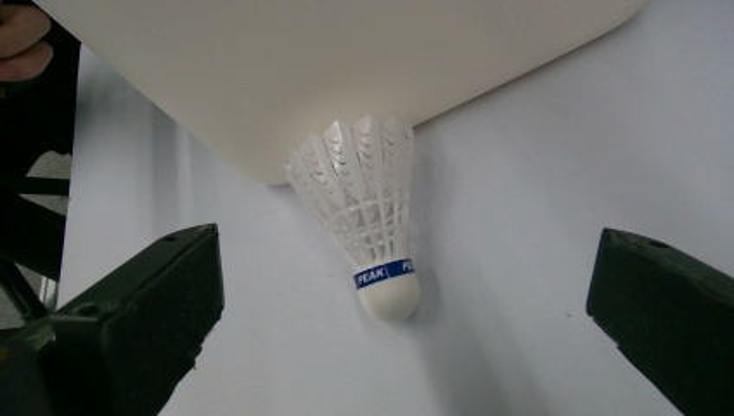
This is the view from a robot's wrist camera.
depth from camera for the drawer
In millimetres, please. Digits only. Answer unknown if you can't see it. unknown
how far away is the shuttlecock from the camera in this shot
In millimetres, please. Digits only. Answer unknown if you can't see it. 161
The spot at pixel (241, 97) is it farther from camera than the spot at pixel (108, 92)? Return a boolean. false
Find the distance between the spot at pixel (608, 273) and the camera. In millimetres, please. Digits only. 82
